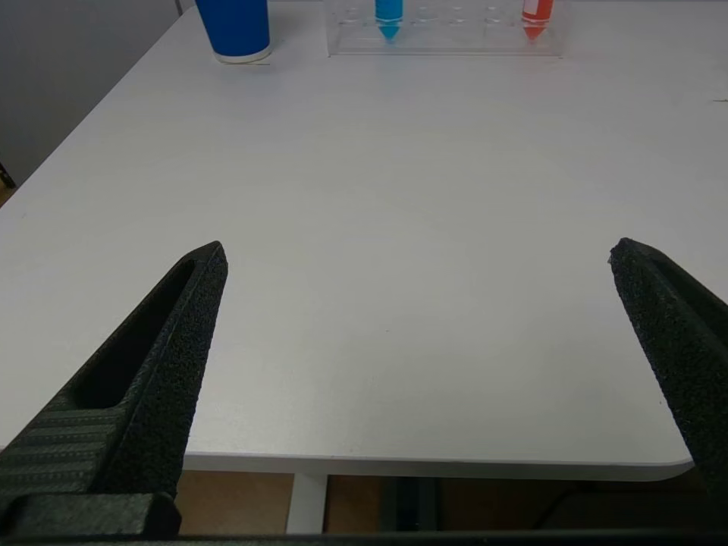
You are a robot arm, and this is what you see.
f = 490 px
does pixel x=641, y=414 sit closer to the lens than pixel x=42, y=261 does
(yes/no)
Yes
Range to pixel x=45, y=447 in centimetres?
7.1 cm
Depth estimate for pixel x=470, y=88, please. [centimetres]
46.4 cm
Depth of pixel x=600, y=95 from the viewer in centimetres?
44.8 cm
